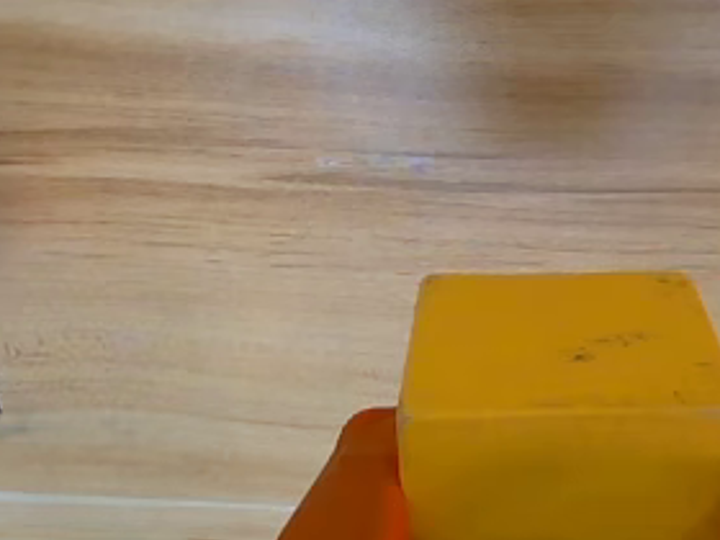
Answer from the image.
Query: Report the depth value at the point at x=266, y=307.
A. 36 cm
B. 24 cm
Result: B. 24 cm
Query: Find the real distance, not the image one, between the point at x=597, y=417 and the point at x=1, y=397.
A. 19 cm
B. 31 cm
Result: A. 19 cm
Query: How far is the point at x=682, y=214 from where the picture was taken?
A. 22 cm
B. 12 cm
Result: A. 22 cm
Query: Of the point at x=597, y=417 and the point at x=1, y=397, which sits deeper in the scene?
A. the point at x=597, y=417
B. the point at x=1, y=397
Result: B. the point at x=1, y=397
